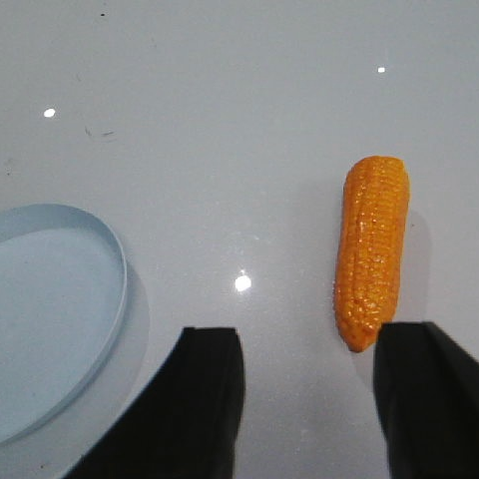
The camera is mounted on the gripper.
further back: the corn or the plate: plate
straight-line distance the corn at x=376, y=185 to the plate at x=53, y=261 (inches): 10
